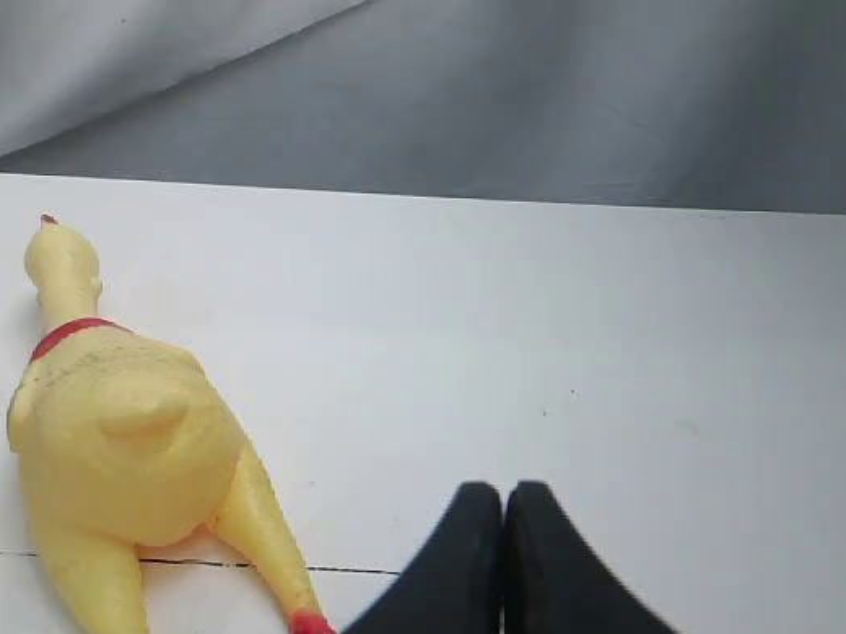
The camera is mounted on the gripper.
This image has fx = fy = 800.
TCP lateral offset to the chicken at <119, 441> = 13.6 centimeters to the left
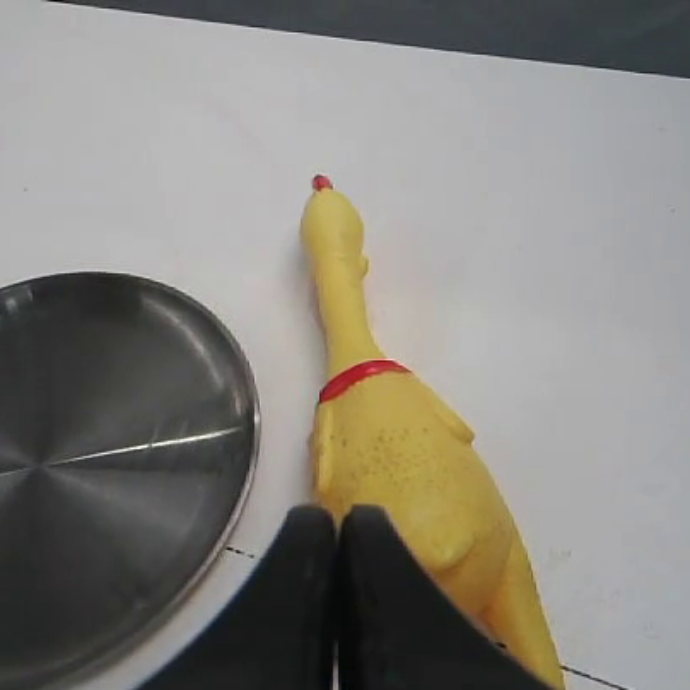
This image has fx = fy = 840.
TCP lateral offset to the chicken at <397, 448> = 3.4 centimeters to the right
